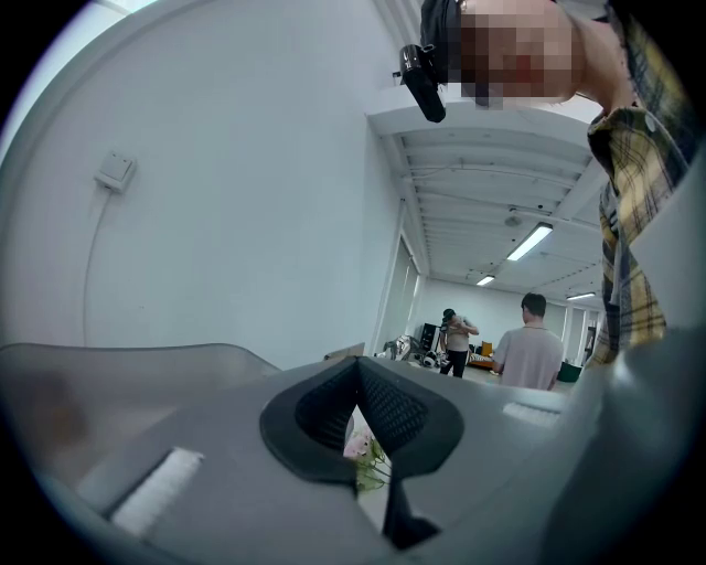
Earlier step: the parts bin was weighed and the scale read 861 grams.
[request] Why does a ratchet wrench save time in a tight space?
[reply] It turns the fastener in one direction and swings back freely, so you don't need to lift it off and reposition it.
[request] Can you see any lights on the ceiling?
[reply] Yes, several lights.
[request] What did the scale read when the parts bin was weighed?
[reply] The scale read 861 grams.
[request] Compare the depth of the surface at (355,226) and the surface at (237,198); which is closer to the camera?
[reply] The surface at (237,198) is nearer the lens.
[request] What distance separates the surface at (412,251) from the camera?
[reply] Its depth is about 3.32 meters.
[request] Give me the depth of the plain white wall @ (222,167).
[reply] It's roughly 0.36 meters from the lens.
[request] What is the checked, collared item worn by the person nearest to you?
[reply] A plaid shirt.
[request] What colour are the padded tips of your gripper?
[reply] The gripper's padded tips are black.
